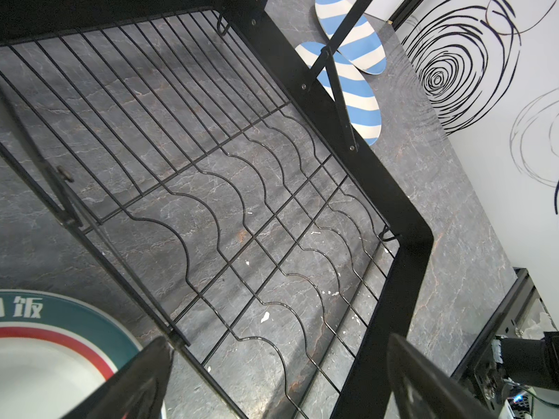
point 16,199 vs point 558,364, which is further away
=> point 558,364
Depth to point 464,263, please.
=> 45.6 cm
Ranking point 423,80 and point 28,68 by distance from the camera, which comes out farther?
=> point 423,80
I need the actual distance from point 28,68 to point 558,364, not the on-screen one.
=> 70.2 cm
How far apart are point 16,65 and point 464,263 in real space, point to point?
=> 67.4 cm
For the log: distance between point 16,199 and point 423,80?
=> 88.3 cm
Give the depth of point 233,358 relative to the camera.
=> 21.0 cm
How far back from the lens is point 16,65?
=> 20.0 cm
